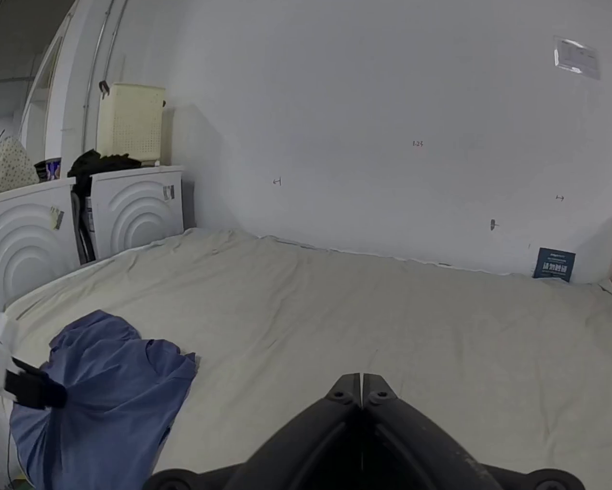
> Pixel (557, 421) vs pixel (482, 309): is the first one farther from the camera? (yes/no)
no
> Say whether pixel (236, 248) sits closer to the lens than pixel (351, 350) does. (yes/no)
no
> Compute the norm of the vector from pixel (282, 123) to pixel (557, 421).
138.8 cm
> Find the distance between pixel (282, 123) and the camera.
122.3 cm
> How far does pixel (236, 248) sit from pixel (495, 227)?
102.9 cm
